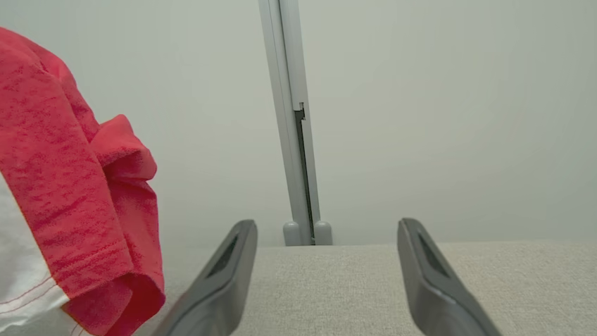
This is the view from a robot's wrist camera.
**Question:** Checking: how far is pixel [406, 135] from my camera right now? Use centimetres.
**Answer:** About 65.8 cm

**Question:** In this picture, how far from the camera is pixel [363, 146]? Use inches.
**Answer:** About 26.8 in

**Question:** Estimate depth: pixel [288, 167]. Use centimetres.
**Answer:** About 72.6 cm

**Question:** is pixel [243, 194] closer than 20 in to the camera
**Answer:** No

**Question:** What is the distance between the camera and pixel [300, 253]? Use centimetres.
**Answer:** About 42.7 cm

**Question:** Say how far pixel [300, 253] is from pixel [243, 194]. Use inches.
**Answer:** About 14.2 in

